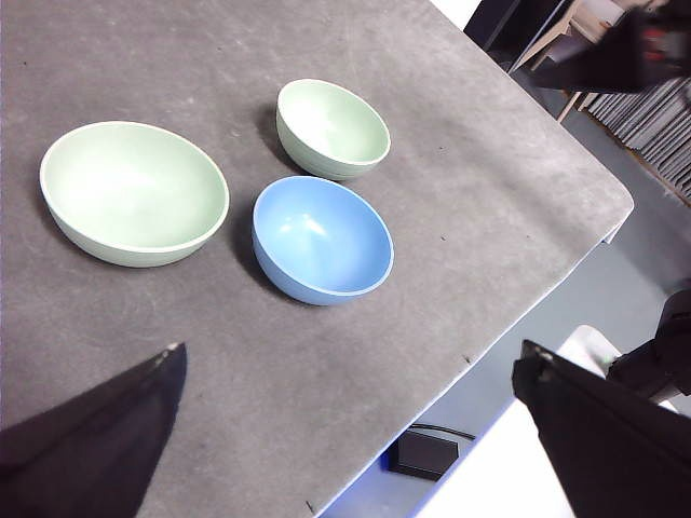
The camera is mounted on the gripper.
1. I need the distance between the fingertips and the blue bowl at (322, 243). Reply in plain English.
Looks like 0.371 m.
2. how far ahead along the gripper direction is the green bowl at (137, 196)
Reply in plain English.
The green bowl at (137, 196) is 0.313 m ahead.
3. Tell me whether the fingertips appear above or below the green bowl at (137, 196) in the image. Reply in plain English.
In the image, the fingertips are below the green bowl at (137, 196).
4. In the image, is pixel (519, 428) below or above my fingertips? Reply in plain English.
In the image, pixel (519, 428) is below the fingertips.
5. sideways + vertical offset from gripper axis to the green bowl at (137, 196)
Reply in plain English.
Move the gripper 0.191 m to the left and 0.029 m down.
